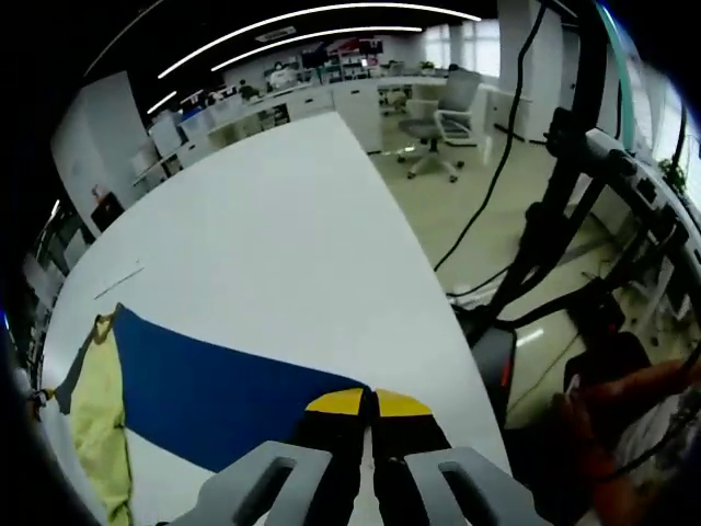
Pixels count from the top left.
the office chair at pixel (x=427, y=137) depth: 136.8 cm
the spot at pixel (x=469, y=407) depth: 13.2 cm
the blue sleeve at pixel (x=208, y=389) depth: 15.0 cm
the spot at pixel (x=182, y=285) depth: 24.2 cm
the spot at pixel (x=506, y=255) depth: 117.7 cm
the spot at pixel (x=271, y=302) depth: 20.6 cm
